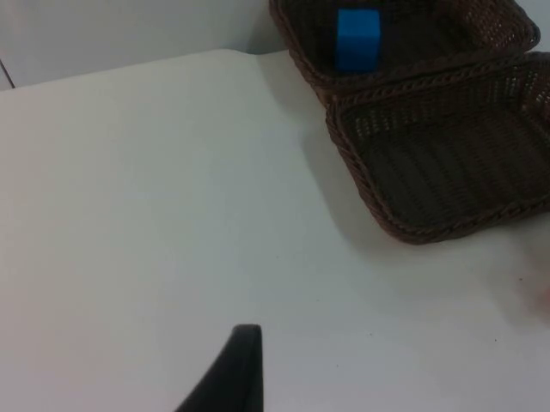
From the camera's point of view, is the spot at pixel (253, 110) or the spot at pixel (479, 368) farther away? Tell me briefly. The spot at pixel (253, 110) is the more distant one.
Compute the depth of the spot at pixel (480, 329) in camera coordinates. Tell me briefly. I'd estimate 48.1 cm.
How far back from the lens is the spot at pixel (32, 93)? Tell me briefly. Approximately 65.5 cm.
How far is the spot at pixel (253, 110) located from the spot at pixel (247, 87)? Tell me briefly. Somewhere around 4.1 cm.
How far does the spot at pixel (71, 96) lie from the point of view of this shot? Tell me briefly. 65.3 cm.
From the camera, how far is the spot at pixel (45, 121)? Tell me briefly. Close to 62.9 cm.
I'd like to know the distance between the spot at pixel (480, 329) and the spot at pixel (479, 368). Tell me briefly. Roughly 3.7 cm.
